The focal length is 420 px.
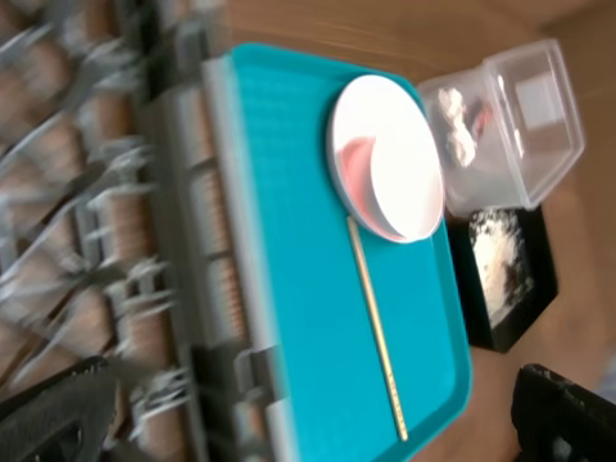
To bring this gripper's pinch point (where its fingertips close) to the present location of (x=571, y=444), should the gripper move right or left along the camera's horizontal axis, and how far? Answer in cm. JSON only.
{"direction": "right", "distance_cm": 4.8}

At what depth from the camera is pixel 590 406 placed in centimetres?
7.1

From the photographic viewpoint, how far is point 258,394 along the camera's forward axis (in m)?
0.228

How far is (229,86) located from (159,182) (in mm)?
83

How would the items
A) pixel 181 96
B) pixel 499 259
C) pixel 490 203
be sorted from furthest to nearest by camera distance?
1. pixel 499 259
2. pixel 490 203
3. pixel 181 96

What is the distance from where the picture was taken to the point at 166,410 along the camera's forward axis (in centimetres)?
28.0

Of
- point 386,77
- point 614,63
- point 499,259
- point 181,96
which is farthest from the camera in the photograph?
point 614,63

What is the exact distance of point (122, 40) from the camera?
283mm

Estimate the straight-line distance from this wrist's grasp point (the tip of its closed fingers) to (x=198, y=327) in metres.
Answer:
0.180

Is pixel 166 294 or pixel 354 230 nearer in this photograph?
pixel 166 294

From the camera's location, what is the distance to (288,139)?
38.5cm

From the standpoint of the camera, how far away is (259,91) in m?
0.370

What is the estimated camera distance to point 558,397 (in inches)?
3.08

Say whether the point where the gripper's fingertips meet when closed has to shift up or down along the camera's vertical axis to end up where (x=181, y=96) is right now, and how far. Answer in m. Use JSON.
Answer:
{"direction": "up", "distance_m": 0.112}

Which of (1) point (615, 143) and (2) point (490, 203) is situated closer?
(2) point (490, 203)

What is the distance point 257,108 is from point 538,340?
634 millimetres

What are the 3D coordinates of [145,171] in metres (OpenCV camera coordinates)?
(-0.108, -0.040, 0.278)

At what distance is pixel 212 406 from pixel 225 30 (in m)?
0.298

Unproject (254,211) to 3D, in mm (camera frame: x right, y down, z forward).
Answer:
(-45, -17, 351)

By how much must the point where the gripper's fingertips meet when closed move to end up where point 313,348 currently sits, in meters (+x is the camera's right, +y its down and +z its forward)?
(0.004, 0.071, 0.277)

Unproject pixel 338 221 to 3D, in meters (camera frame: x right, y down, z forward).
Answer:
(0.030, -0.010, 0.415)

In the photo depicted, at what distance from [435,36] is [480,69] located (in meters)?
0.178

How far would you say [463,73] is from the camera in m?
0.514

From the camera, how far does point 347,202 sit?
40.5 cm

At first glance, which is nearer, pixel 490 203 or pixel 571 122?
pixel 490 203

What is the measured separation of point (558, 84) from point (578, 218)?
41.3 centimetres

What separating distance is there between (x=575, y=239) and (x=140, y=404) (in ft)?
3.175
